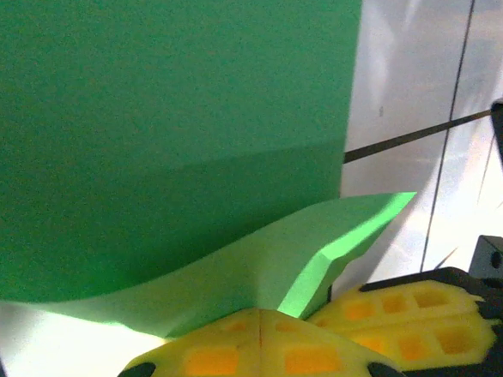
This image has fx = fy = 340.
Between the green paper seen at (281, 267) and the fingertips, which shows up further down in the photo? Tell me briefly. In the photo, the fingertips appear further down.
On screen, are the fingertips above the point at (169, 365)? Yes.
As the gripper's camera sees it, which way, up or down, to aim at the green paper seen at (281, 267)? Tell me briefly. Up, in the camera frame.
